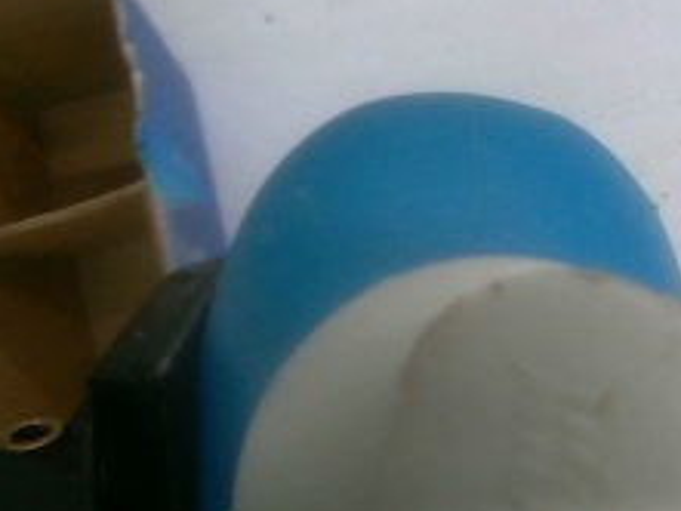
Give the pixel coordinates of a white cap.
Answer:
(500, 469)

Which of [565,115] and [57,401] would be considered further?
[565,115]

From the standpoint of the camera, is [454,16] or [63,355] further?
[454,16]

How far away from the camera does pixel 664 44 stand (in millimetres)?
421

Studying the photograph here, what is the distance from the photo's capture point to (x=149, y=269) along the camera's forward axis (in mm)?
413

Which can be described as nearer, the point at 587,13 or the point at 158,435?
the point at 158,435

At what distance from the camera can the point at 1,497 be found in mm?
64

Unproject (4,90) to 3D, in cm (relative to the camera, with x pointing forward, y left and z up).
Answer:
(36.7, 18.1, 8.9)

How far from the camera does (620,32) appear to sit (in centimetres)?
42.2

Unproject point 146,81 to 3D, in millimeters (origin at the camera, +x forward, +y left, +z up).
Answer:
(283, 81, 72)

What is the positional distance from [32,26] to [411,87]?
0.705ft

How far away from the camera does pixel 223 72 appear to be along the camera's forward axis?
16.67 inches

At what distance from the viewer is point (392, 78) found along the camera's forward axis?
1.384 ft

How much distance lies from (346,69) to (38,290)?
0.729 feet

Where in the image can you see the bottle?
[436,235]

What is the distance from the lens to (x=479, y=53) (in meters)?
0.422

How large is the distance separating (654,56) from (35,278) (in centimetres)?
39.0

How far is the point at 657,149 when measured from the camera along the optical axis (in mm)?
418

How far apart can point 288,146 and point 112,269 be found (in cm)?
13.2
